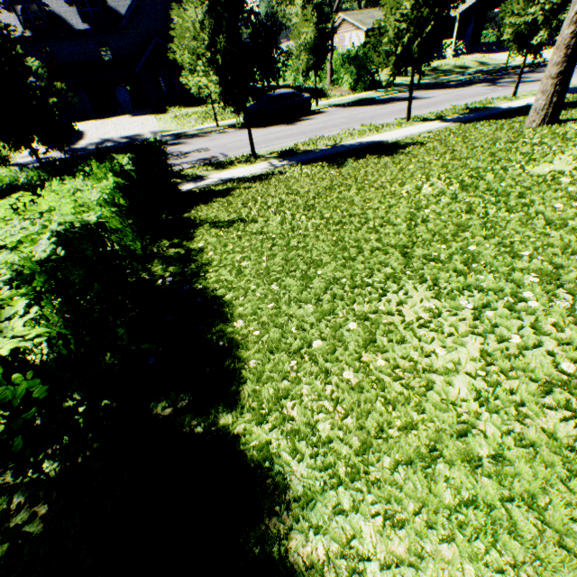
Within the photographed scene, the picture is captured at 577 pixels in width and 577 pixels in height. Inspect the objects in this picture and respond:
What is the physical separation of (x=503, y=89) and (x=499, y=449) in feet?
82.2

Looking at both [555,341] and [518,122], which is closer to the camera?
[555,341]

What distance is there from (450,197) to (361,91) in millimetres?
27137

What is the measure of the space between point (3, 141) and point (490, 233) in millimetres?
13003

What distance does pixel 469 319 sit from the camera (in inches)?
108

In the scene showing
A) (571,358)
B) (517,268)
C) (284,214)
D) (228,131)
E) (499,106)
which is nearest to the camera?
(571,358)

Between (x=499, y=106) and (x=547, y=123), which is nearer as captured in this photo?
(x=547, y=123)

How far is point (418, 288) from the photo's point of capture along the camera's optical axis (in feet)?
10.7

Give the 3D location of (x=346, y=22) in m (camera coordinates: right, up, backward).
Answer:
(7.87, 35.95, -39.06)

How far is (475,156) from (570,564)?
339 inches

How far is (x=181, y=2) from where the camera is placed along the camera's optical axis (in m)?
25.2

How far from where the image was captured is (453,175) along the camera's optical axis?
21.7 feet

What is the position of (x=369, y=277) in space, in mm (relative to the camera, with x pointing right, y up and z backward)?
(1000, 140, -3574)

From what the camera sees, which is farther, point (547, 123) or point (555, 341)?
point (547, 123)

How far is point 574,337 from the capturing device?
7.43 feet

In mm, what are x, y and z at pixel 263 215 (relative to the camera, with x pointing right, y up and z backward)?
(-552, 1635, -6418)

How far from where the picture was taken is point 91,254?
265cm

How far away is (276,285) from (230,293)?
2.06 ft

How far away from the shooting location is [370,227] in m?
4.82

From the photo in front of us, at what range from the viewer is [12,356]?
5.46 feet

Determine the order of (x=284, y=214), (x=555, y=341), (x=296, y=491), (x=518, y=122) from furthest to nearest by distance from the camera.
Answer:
1. (x=518, y=122)
2. (x=284, y=214)
3. (x=555, y=341)
4. (x=296, y=491)

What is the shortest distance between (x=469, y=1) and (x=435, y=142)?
4256 centimetres

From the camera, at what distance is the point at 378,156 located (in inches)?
390
